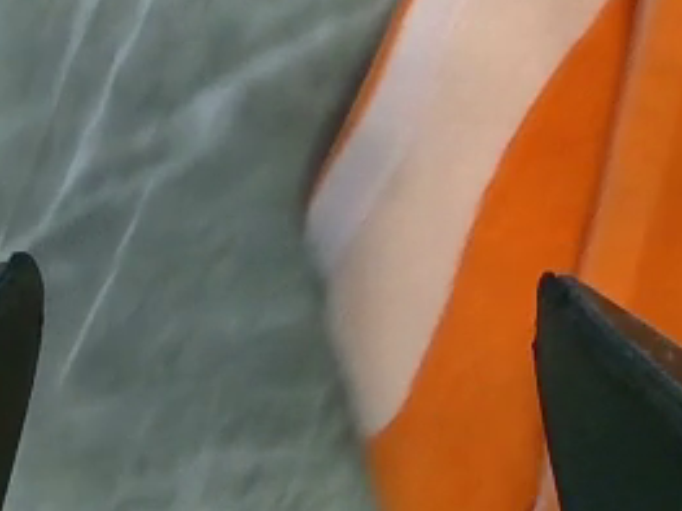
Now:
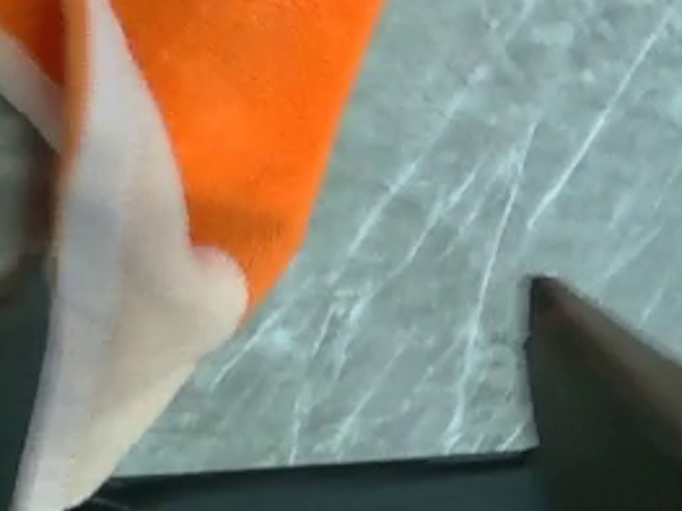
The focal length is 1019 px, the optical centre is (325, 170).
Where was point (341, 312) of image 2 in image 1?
out of view
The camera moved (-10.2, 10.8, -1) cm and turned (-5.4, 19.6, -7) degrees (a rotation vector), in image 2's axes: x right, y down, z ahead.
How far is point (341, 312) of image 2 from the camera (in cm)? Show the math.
Same point in image 1: out of view, so can't triangulate
Estimated depth ≈ 35.8 cm
